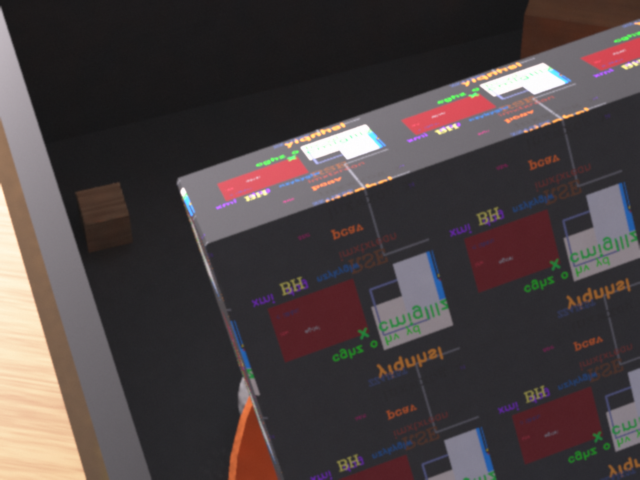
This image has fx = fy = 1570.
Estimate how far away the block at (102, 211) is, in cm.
73.4
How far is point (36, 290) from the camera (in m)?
0.654
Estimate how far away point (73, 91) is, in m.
0.753
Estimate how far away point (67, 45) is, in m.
0.730
